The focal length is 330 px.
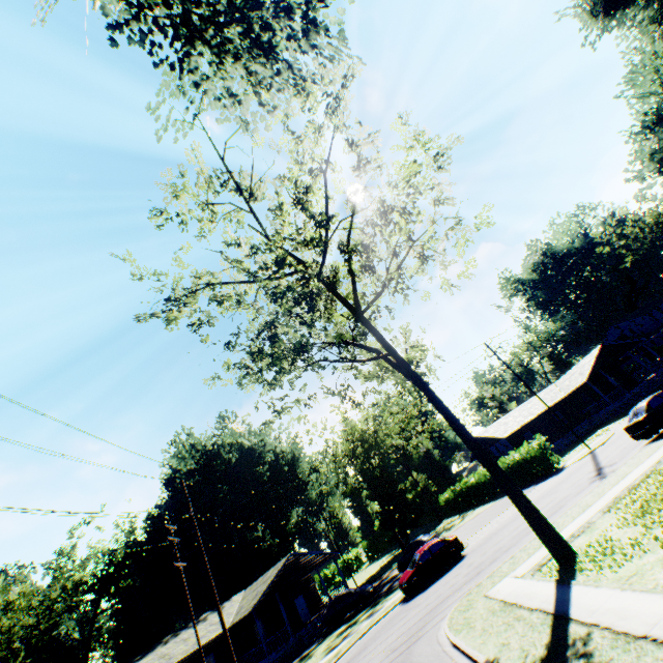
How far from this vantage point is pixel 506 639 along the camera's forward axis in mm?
8758

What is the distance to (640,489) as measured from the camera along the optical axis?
41.1 ft

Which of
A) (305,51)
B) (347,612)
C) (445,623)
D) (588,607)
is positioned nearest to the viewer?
(588,607)

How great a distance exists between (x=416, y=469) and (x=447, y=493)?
17349 mm

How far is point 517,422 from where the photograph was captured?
40750mm

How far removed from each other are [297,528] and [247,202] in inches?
2080

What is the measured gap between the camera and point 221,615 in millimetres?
16609

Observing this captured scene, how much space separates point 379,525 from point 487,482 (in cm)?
2412

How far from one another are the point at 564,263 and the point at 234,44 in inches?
3406

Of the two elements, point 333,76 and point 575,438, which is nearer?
point 333,76

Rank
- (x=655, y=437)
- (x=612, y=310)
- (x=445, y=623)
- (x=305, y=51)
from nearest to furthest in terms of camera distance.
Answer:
(x=445, y=623) < (x=305, y=51) < (x=655, y=437) < (x=612, y=310)

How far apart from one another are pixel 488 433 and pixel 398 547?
35.6 m

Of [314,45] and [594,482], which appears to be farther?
[594,482]

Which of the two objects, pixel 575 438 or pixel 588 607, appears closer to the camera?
pixel 588 607

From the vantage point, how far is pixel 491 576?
14039 millimetres

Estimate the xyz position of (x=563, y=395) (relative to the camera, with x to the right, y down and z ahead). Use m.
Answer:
(28.85, 7.94, 41.31)

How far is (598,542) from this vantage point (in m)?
10.8

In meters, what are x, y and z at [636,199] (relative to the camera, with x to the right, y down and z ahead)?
(22.63, -9.80, 24.59)

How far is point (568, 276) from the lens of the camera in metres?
75.7

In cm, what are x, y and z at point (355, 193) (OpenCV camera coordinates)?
(105, -595, 1427)

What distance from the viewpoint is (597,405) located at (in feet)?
125

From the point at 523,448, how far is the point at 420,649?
2352cm

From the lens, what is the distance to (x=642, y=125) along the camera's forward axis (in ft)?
68.2
